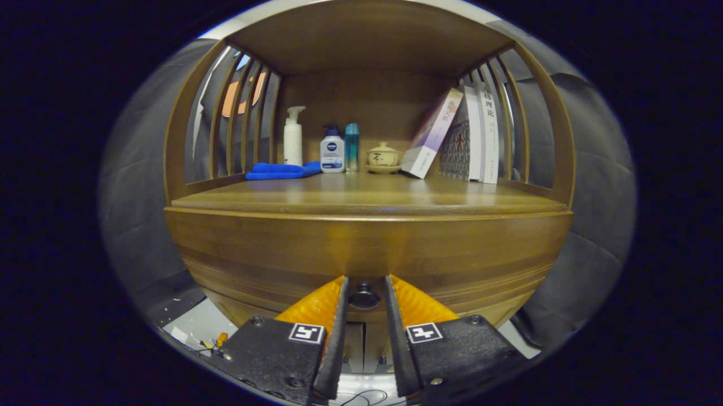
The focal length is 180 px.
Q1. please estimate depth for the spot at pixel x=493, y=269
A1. 13.6 cm

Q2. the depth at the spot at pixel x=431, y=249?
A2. 13.0 cm

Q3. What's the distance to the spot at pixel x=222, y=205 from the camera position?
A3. 13.4 cm

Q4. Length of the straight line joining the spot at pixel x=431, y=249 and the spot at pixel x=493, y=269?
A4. 8.4 cm

